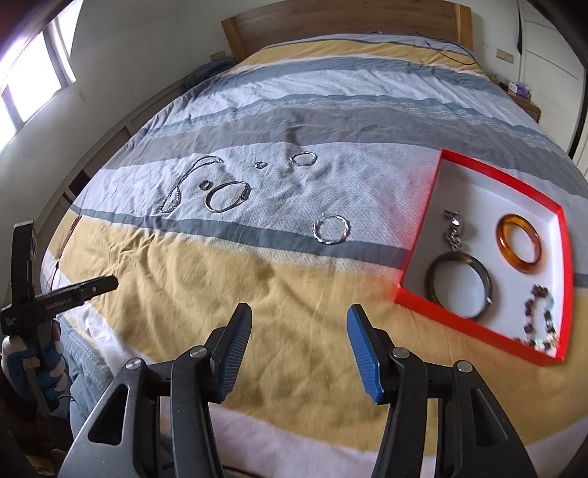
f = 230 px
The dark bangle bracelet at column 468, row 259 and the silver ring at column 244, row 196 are 29 centimetres apart.
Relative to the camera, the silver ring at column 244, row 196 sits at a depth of 30 centimetres.
